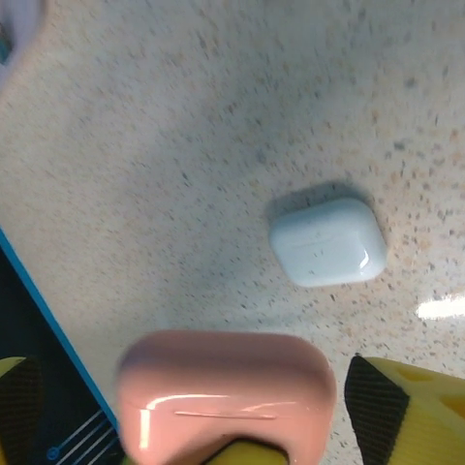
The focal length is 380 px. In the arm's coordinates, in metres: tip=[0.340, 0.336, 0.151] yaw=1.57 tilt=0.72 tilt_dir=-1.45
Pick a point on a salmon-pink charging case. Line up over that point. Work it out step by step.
Salmon-pink charging case: at (198, 391)
Where the gripper would land: (193, 376)
Gap right in the image ≈ 0.002 m
Gap up in the image ≈ -0.003 m
Image right, in the arm's axes = (cos(yaw), sin(yaw)) = (cos(1.57), sin(1.57)) = (0.001, 1.000)
Image up, in the arm's axes = (-sin(yaw), cos(yaw)) = (-1.000, 0.001)
Move = gap right × image right + gap up × image up = 0.002 × (0.001, 1.000) + (-0.003) × (-1.000, 0.001) = (0.003, 0.002) m
Target = tip + move = (0.340, 0.336) + (0.003, 0.002) = (0.343, 0.338) m
Distance to move = √(0.003² + 0.002²) = 0.004 m
Lined up to begin with (within 0.02 m)? 0.004 < 0.02, so yes
